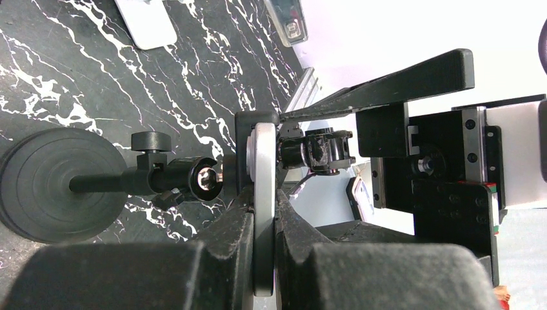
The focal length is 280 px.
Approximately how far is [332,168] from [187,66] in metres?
0.294

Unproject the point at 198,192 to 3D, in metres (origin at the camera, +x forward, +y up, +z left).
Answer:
(0.189, -0.024, 0.047)

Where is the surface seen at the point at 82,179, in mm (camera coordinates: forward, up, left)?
(253, -20, 170)

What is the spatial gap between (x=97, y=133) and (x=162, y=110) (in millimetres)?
90

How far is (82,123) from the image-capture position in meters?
0.289

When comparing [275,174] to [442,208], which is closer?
[275,174]

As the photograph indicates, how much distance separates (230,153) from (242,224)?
0.386 meters

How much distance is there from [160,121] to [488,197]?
1.134 ft

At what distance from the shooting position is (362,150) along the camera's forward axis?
0.234m

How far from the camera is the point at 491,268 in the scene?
15.6cm

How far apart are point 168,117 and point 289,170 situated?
1.014ft

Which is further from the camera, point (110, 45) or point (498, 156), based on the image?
point (110, 45)

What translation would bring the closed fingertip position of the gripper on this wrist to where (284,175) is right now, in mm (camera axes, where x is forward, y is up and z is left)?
(457, -20, -38)

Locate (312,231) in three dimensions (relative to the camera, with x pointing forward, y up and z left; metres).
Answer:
(0.085, -0.023, -0.014)

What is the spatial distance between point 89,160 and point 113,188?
0.067 metres

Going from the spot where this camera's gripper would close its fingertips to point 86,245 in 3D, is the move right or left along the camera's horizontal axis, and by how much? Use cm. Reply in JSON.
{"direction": "left", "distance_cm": 2.0}

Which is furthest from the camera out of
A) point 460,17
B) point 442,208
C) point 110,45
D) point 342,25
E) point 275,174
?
point 342,25

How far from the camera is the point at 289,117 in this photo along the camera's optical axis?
0.198m

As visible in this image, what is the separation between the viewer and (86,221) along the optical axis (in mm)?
270

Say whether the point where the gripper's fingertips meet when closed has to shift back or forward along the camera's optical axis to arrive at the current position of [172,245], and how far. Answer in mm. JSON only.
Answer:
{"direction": "back", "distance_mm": 116}

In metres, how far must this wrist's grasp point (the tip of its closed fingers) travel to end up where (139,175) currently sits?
0.114

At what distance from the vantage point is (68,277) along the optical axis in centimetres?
3.1

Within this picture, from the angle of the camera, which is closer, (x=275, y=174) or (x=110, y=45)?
(x=275, y=174)

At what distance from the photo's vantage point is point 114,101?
318 mm

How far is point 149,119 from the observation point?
0.353 metres

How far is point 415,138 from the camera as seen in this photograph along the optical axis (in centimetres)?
20.1

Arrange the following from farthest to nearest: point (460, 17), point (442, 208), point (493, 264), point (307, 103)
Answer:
point (307, 103) → point (460, 17) → point (442, 208) → point (493, 264)
